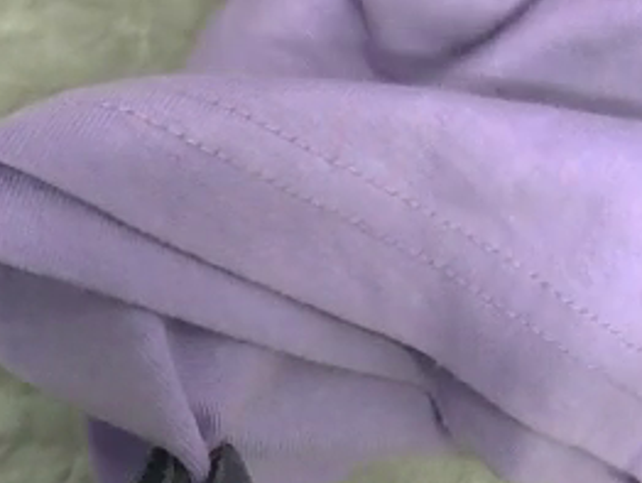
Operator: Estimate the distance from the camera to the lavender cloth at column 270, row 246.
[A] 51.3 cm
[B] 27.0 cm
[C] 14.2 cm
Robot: C
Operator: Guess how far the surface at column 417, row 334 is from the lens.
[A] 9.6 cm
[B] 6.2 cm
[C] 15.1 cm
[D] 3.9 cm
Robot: C
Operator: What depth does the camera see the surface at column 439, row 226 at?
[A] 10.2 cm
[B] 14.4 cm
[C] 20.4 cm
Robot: B
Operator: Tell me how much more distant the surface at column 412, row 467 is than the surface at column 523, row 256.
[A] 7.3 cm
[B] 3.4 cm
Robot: A
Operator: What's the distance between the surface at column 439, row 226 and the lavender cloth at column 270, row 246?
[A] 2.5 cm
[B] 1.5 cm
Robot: A
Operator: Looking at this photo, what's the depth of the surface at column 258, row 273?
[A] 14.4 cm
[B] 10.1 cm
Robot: A
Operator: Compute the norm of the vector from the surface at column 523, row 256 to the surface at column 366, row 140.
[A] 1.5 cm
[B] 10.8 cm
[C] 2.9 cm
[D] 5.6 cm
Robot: C
